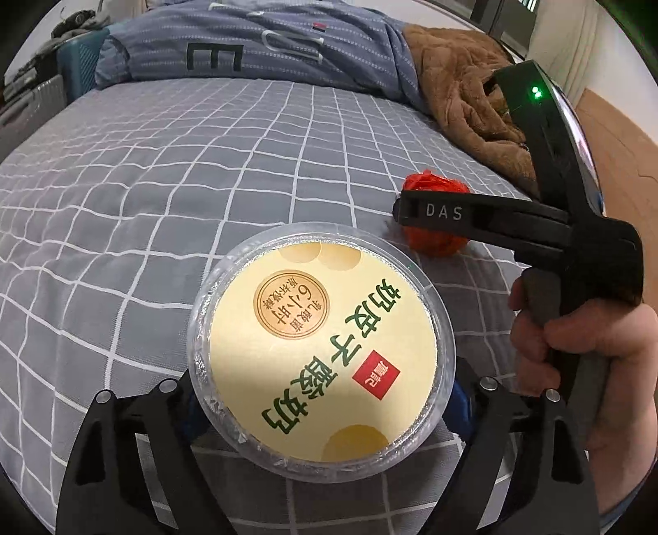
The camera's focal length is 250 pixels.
* **grey checked bed sheet position in the image:** (165, 185)
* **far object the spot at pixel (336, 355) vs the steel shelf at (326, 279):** Can't see any steel shelf
